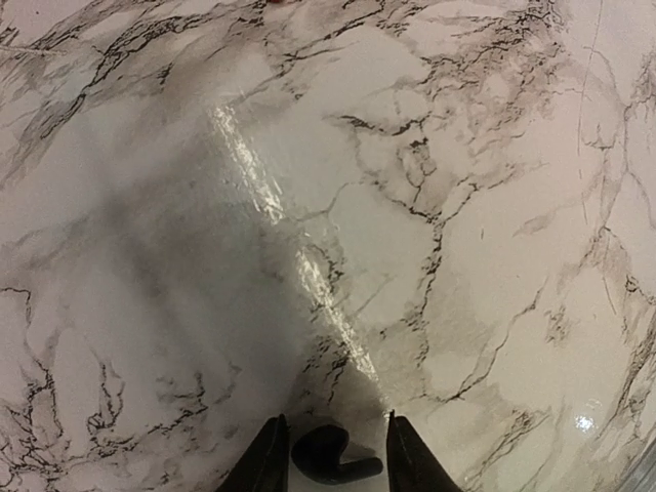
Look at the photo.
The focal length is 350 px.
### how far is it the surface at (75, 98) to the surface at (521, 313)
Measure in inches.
roughly 6.8 in

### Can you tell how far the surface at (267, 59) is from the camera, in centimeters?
roughly 9.7 cm

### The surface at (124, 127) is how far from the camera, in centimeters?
roughly 8.9 cm

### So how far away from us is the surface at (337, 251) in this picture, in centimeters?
roughly 10.1 cm

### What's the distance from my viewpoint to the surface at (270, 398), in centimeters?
roughly 9.6 cm

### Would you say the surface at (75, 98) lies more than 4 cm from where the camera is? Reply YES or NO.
YES

